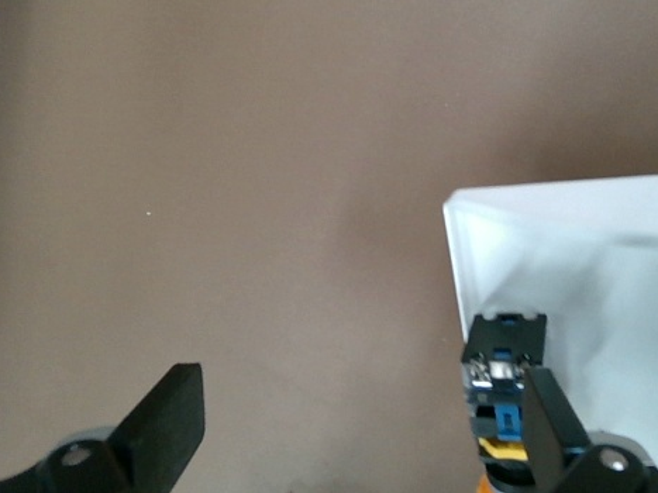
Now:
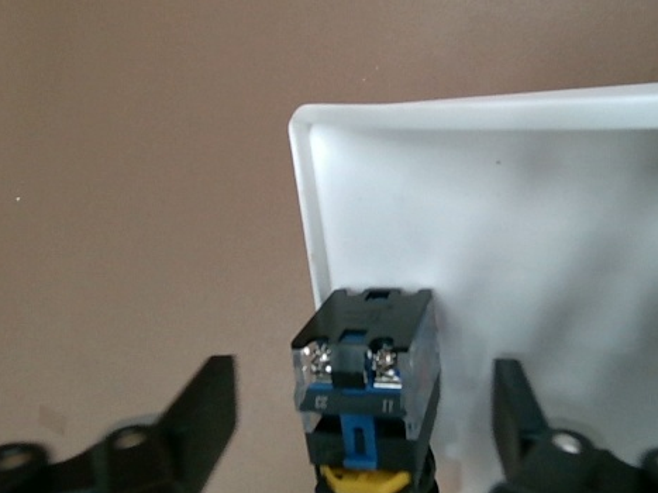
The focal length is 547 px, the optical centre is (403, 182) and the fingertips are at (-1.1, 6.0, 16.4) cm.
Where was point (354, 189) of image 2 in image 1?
[491, 247]
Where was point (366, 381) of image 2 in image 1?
[513, 383]
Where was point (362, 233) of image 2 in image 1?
[499, 272]
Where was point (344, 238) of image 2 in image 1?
[486, 276]
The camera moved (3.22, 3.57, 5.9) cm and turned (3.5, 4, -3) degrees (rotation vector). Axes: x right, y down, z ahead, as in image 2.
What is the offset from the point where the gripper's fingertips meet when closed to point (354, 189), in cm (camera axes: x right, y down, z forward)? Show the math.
In image 1: (491, 247)
Lens distortion: small
Corrected for the turn = (491, 247) rotated by (-3.5, -4, 3) degrees = (448, 284)
Parallax in y = 284 − 189 = 95 px
Pixels from centre = 284 − 182 = 102 px
Depth = (focal length × move down − pixels from centre × move ahead) / parallax = (547 × 3.57 − 102 × 5.9) / 95 = (1952.79 − 601.8) / 95 = 1350.99 / 95 = 14.2 cm
Right of the camera = (x − centre x) × depth / focal length = (354 − 403) × 14.2 / 547 = -1.3 cm
Down from the camera = (y − centre y) × depth / focal length = (189 − 182) × 14.2 / 547 = 0.2 cm
Offset = (right, down, depth) − fingertips = (-1.3, 0.2, 14.2) − (-1.1, 6.0, 16.4) = (-0.2, -5.8, -2.2) cm
Between the fingers? no
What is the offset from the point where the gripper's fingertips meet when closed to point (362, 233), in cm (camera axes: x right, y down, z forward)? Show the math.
In image 1: (499, 272)
Lens distortion: small
Corrected for the turn = (499, 272) rotated by (-3.5, -4, 3) degrees = (455, 310)
Parallax in x = 455 − 362 = 93 px
Pixels from centre = 455 − 403 = 52 px
Depth = (focal length × move right − pixels from centre × move ahead) / parallax = (547 × 3.22 − 52 × 5.9) / 93 = (1761.34 − 306.8) / 93 = 1454.54 / 93 = 15.6 cm
Right of the camera = (x − centre x) × depth / focal length = (362 − 403) × 15.6 / 547 = -1.2 cm
Down from the camera = (y − centre y) × depth / focal length = (233 − 182) × 15.6 / 547 = 1.5 cm
Offset = (right, down, depth) − fingertips = (-1.2, 1.5, 15.6) − (-1.1, 6.0, 16.4) = (-0.1, -4.5, -0.8) cm
Between the fingers? no
